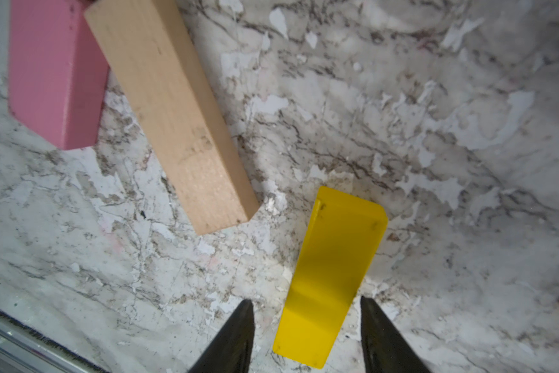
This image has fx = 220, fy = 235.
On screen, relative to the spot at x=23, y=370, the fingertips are higher.
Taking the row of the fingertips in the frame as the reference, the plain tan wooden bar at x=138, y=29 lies above it.
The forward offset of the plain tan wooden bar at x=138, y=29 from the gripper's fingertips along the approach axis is 0.030 metres.
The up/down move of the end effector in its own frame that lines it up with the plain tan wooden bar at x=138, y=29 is 0.102 metres up.
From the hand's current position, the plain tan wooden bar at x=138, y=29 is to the left.
